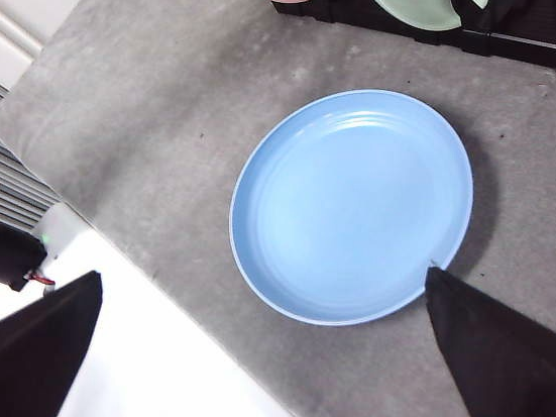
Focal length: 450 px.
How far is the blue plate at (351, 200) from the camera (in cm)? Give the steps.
Real size: about 19.6 cm
Opposite edges: (261, 297), (441, 116)
Size in the image = sqrt((441 - 261)^2 + (297 - 116)^2) = 255 px
Distance from the camera = focal length * real size / size in the image = 450 * 19.6 / 255 = 34.6 cm
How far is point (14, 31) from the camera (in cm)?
141.0
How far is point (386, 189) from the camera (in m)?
0.361
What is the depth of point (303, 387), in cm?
33.2
